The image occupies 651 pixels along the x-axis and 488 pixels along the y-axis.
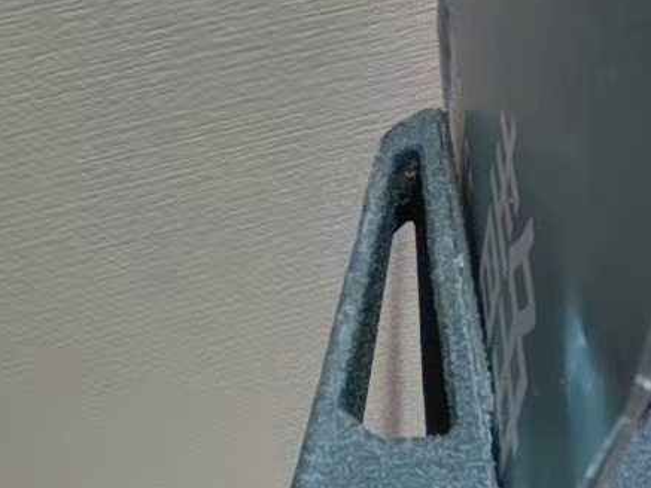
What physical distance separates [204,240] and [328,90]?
0.117 ft

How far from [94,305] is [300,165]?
0.045 m

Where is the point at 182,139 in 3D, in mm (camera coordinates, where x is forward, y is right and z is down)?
(158, -23, -17)

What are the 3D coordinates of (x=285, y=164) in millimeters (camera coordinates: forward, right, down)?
(167, -7, -14)

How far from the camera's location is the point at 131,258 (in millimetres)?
172

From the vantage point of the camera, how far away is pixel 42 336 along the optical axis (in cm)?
17.8

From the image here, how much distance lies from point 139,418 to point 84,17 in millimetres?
90

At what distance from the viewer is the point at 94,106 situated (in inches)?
5.91

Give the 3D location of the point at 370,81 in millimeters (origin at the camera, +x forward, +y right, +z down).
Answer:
(160, 7, -27)

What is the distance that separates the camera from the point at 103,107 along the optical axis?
0.151 m

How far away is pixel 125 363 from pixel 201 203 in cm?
4.0

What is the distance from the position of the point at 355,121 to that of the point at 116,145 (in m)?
0.040

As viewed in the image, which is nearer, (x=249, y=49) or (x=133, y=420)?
(x=249, y=49)

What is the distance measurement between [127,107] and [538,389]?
9.3 cm

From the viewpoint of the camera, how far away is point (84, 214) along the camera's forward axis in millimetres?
163

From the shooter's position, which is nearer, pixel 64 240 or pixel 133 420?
pixel 64 240

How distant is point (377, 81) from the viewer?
0.160 meters

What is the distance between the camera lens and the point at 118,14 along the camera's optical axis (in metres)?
0.141

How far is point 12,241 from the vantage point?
0.163 meters

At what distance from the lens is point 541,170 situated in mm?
82
